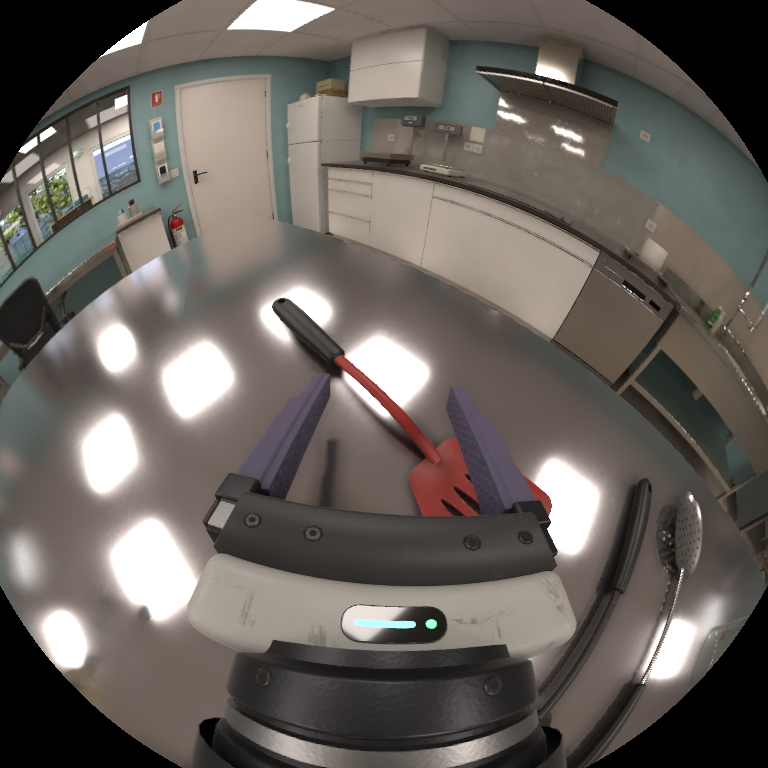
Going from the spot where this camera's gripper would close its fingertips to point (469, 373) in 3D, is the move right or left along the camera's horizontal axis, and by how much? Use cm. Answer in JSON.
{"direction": "right", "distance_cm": 7.6}

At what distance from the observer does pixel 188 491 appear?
0.14 metres

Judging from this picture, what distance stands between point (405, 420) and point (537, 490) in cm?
11.3

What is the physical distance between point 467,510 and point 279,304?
0.855 feet

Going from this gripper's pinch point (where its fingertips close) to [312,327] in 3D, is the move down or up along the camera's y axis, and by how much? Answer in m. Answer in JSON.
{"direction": "up", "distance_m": 0.058}

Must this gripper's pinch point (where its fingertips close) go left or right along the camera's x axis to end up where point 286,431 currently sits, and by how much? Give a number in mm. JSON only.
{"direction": "left", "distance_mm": 44}

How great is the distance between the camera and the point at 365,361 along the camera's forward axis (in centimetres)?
23.5

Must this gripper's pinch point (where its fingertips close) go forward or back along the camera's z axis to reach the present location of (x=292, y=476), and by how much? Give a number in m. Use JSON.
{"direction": "back", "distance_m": 0.070}

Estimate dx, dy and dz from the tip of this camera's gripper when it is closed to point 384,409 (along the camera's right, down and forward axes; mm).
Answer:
(-3, 15, 37)

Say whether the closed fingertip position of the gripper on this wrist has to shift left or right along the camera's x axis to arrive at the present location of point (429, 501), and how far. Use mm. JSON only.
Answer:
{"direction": "right", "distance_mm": 26}

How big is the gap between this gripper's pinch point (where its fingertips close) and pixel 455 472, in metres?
0.07

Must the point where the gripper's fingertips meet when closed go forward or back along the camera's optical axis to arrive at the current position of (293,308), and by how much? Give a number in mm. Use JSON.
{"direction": "forward", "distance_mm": 84}

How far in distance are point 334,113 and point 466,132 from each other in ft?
4.29

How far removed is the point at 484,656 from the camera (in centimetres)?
2.3

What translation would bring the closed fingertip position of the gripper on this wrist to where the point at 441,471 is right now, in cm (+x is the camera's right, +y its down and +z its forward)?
(3.6, 5.6, 0.4)

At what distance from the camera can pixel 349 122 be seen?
1728 millimetres

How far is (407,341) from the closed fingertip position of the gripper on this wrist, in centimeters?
10.1

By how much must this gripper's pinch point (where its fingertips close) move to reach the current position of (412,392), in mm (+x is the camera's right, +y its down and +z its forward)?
(20, 2, 49)

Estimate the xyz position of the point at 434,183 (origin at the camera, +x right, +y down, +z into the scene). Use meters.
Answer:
(0.361, -1.433, 1.462)

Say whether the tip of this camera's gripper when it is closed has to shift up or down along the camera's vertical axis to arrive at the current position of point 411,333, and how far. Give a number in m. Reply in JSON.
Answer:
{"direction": "up", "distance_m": 0.057}
